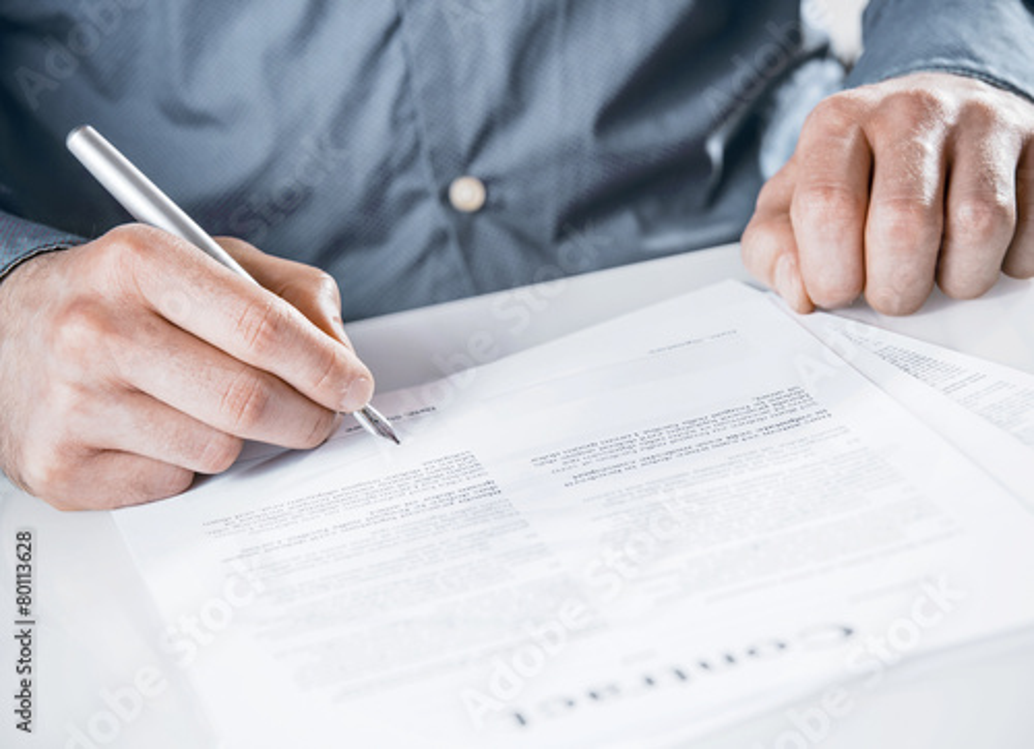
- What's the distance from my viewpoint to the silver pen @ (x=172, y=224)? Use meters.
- 0.411 m.
